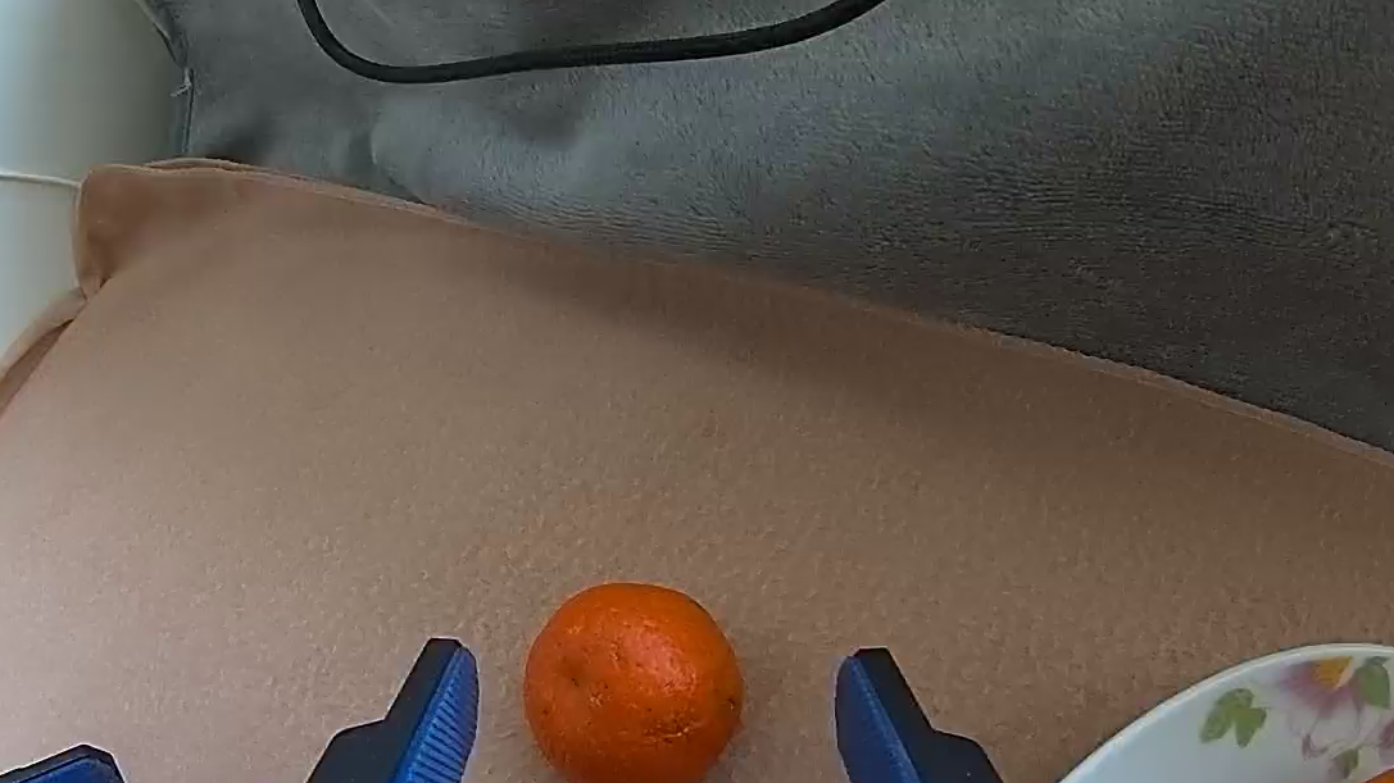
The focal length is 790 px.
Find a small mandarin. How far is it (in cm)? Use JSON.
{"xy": [635, 687], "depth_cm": 12.7}
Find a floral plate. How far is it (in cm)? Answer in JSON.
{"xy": [1286, 717], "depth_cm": 10.0}
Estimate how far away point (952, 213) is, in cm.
14.1
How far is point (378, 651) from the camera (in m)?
0.173
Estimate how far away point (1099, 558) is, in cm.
14.8
